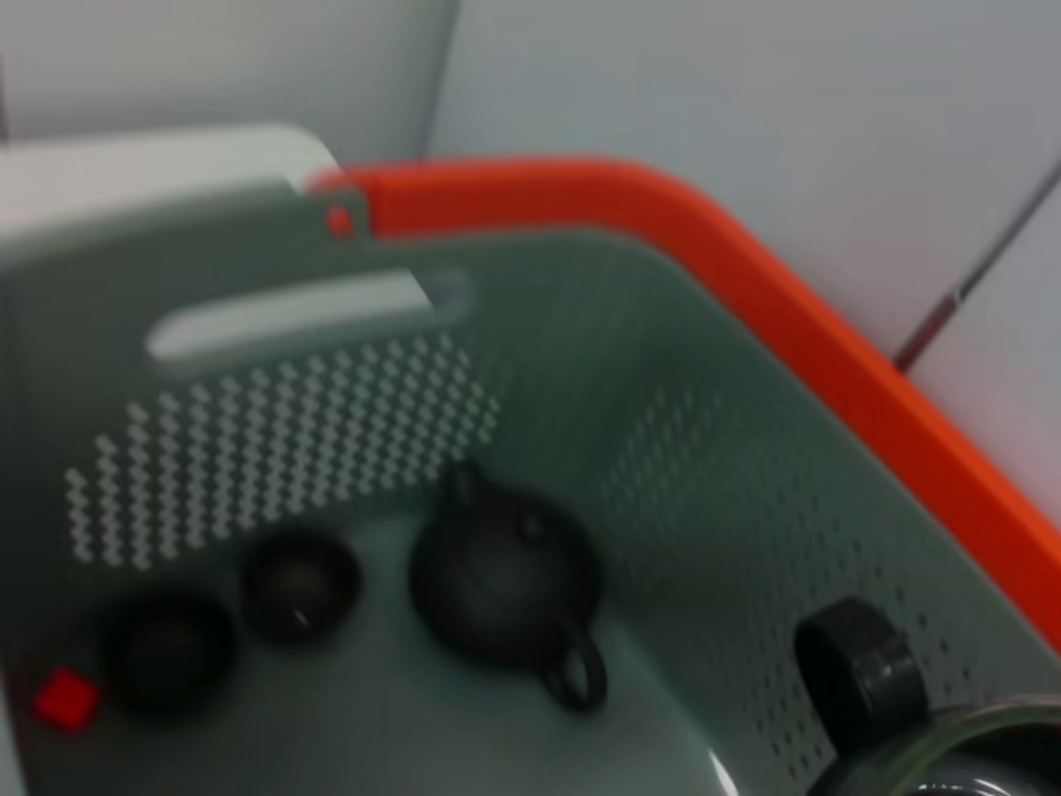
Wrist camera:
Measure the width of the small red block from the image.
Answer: The small red block: about 2.1 centimetres.
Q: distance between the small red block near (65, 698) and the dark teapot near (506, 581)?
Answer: The distance is about 16.1 centimetres.
